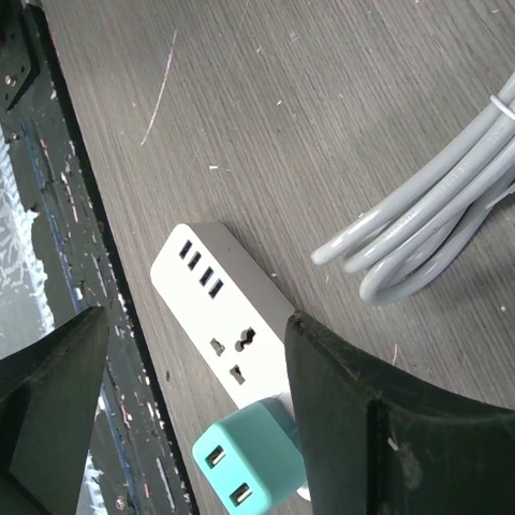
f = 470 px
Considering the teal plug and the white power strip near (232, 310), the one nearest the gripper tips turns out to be the teal plug.
